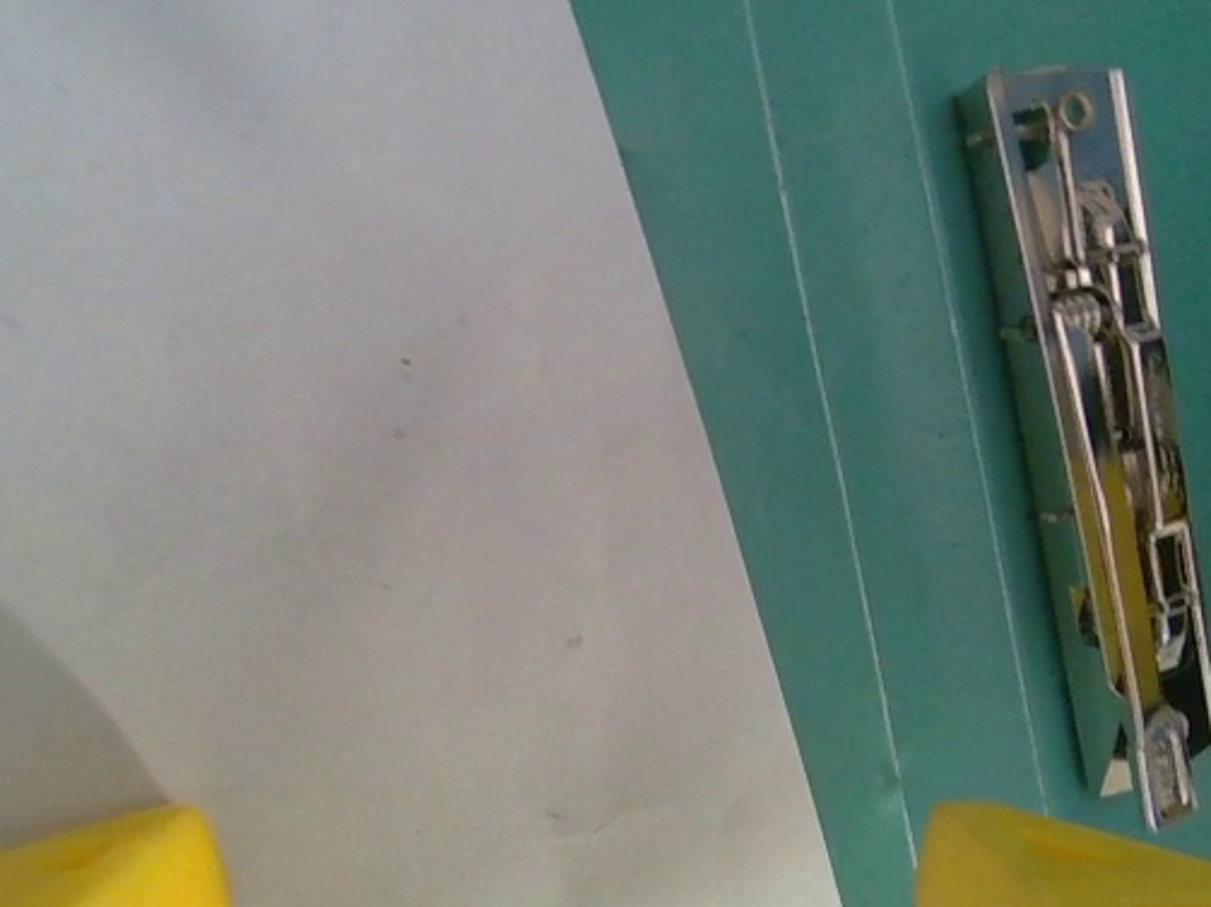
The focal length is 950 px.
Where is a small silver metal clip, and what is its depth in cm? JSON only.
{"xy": [1046, 131], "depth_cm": 12.0}
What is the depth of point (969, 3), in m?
0.12
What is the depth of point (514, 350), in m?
0.10
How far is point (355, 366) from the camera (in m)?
0.10
